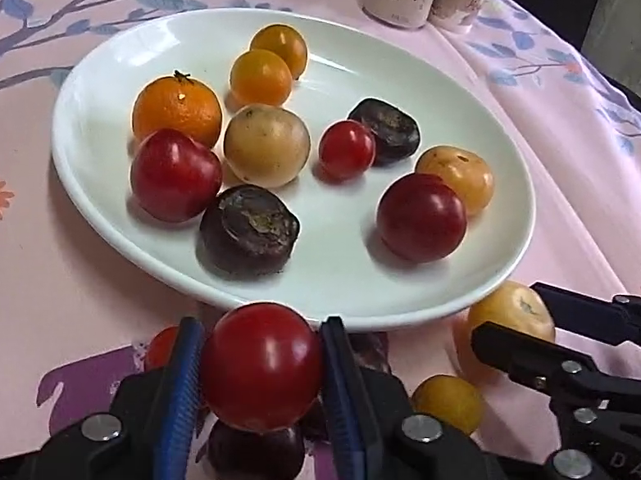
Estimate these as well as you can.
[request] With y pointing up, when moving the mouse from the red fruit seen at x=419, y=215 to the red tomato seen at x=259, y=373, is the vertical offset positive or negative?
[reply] Negative.
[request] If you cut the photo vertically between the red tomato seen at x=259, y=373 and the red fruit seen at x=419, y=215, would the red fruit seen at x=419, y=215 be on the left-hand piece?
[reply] No.
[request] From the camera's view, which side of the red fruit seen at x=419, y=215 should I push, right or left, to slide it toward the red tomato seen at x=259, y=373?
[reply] Right.
